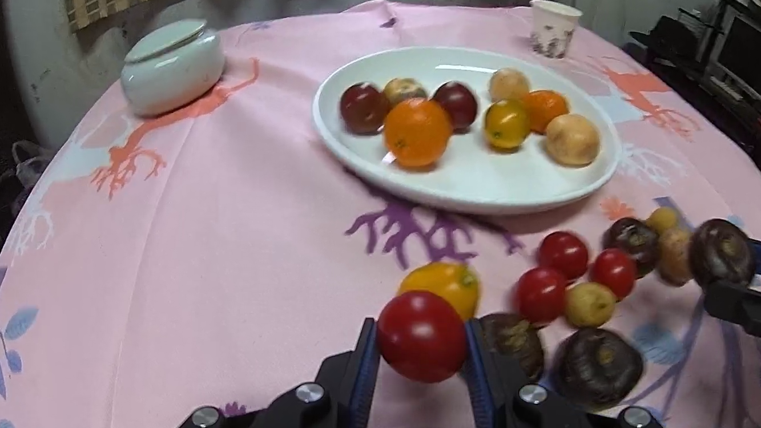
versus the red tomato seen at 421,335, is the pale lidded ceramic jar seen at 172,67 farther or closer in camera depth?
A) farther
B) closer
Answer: A) farther
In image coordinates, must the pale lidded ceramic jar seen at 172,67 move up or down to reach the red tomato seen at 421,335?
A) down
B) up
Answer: A) down
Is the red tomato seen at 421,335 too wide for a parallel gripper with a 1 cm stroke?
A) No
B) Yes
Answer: B) Yes
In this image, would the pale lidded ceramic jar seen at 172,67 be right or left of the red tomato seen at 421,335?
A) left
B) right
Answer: A) left
